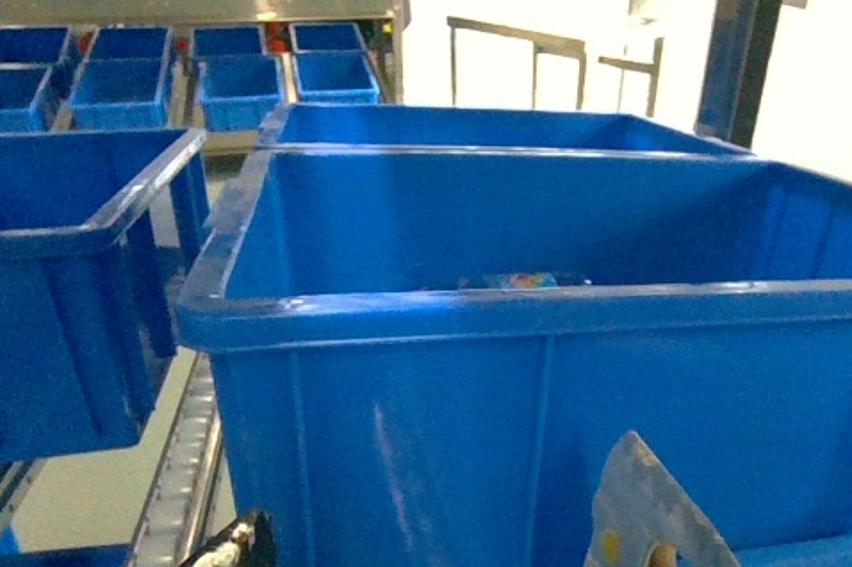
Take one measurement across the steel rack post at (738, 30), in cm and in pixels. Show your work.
True span: about 6.8 cm
Edges: (713, 26), (774, 37)
Span in the image = sqrt((774 - 713)^2 + (37 - 26)^2) = 62 px
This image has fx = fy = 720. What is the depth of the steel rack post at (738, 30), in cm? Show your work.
Distance from the camera = focal length * true span / span in the image = 720 * 6.8 / 62 = 79.0 cm
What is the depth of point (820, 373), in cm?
33.8
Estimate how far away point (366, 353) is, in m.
0.270
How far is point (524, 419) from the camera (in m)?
0.304
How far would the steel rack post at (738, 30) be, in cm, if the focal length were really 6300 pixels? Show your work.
Distance from the camera = focal length * true span / span in the image = 6300 * 6.8 / 62 = 691.0 cm
